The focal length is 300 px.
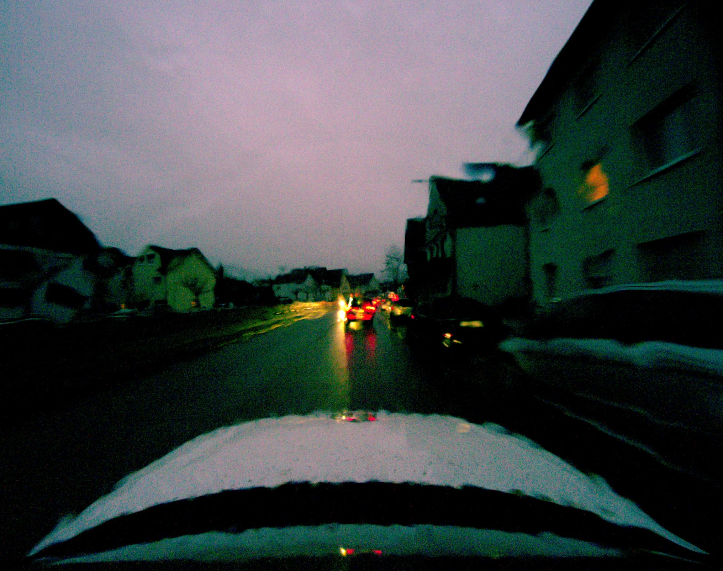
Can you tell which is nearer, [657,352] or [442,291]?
[657,352]

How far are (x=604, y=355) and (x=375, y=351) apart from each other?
20.9 feet

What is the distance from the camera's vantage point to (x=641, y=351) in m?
2.45

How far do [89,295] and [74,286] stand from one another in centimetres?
147

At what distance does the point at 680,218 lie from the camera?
621cm

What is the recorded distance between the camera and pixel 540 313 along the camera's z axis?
3937 mm

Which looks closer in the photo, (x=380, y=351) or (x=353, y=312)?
(x=380, y=351)

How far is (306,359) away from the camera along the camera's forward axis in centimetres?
759

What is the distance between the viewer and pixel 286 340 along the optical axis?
10924 mm

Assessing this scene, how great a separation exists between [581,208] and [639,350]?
8775 mm

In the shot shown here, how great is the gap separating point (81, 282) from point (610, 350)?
36.1 meters

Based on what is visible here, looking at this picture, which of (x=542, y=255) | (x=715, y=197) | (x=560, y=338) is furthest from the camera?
(x=542, y=255)

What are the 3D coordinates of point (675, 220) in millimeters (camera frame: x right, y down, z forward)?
(6169, -1243, 6296)

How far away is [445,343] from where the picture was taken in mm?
7597

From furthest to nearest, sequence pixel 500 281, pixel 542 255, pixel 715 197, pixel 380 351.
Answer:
pixel 500 281 → pixel 542 255 → pixel 380 351 → pixel 715 197

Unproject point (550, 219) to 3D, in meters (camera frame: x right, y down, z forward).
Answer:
(7.14, -2.44, 11.97)

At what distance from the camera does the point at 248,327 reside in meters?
14.5

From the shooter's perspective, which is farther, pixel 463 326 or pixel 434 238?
pixel 434 238

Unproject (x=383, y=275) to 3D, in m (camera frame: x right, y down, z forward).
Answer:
(1.74, -0.74, 24.68)

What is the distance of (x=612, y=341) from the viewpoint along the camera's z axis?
2739mm

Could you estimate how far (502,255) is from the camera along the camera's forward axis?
18734 mm

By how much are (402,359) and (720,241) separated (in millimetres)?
6095

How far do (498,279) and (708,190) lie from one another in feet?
43.7
